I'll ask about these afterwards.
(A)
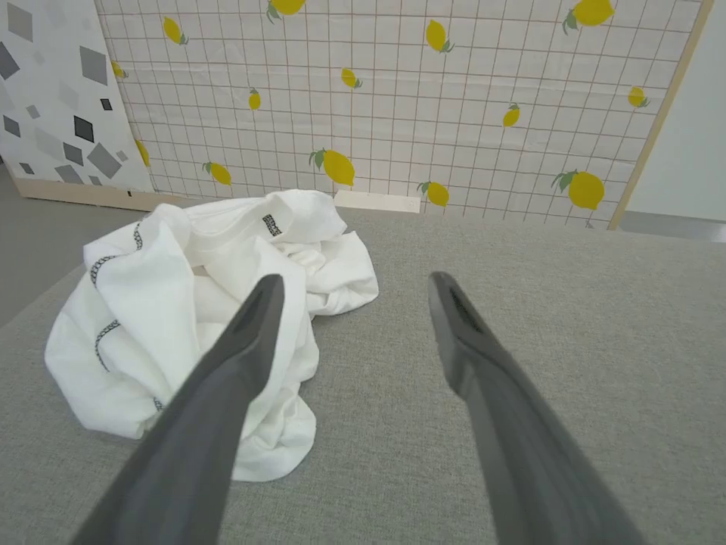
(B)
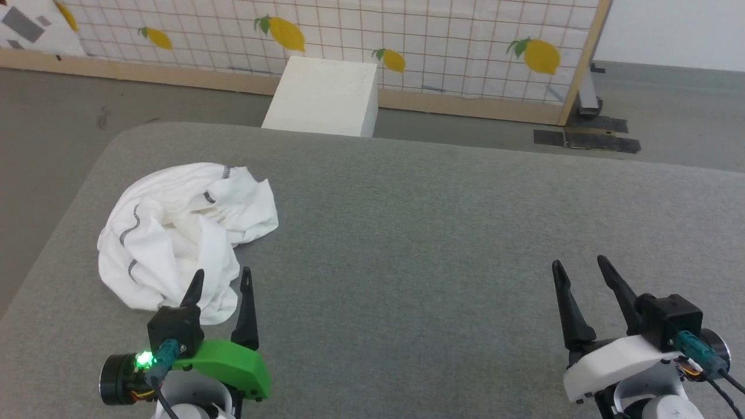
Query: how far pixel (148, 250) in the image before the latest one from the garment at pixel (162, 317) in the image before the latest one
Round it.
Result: About 4 centimetres apart.
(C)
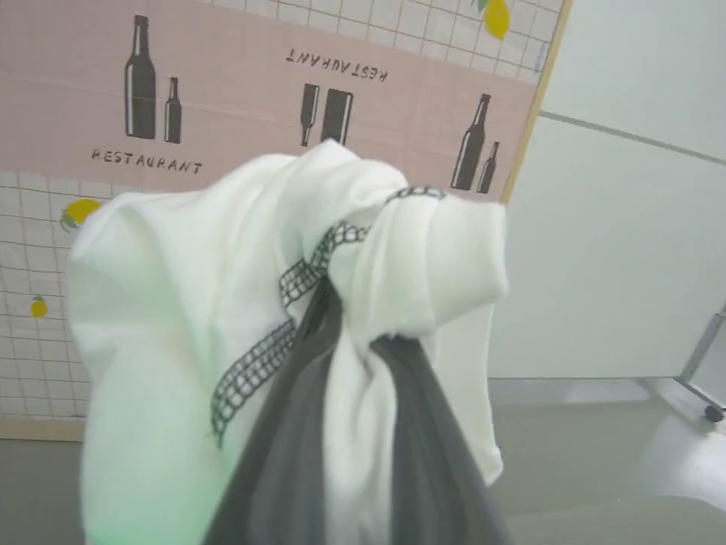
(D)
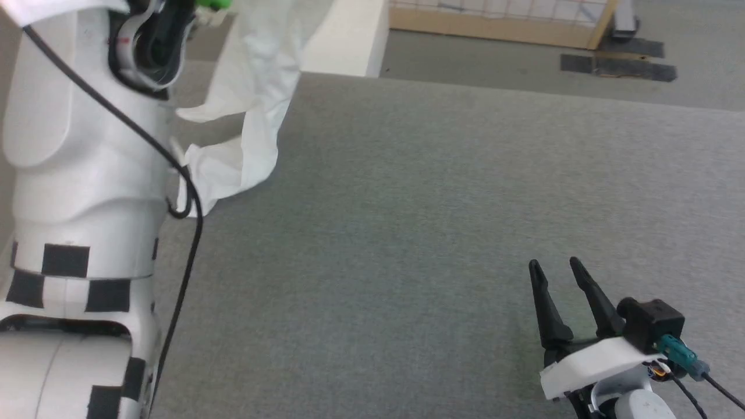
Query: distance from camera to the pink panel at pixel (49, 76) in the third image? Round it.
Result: 52 centimetres.
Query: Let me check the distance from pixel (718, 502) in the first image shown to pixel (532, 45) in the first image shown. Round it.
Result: About 79 centimetres apart.
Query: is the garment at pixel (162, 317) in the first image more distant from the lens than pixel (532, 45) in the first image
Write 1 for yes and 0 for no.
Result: 0
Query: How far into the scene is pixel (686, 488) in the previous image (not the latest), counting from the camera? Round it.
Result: That's 109 centimetres.
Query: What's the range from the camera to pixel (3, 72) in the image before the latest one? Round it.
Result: 50 centimetres from the camera.
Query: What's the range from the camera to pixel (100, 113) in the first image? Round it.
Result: It's about 94 centimetres away.
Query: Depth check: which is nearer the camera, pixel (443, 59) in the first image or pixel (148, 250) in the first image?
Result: Pixel (148, 250) in the first image, it seems.
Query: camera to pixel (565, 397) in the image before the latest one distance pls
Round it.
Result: I'd estimate 140 centimetres.
